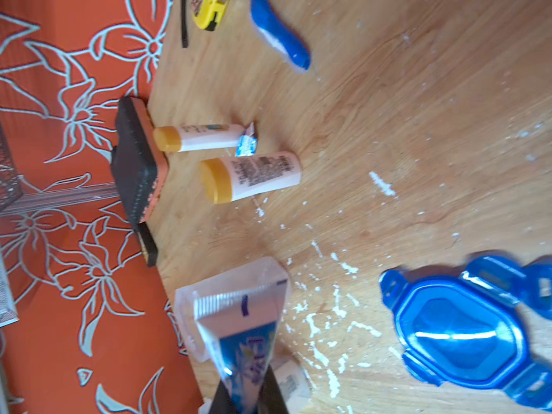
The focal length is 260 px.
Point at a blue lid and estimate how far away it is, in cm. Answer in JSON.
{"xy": [462, 337], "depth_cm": 20.6}
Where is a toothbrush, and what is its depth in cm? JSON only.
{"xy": [278, 36], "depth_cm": 27.2}
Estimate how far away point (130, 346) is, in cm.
77.6
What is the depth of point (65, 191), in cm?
81.5
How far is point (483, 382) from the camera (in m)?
0.20
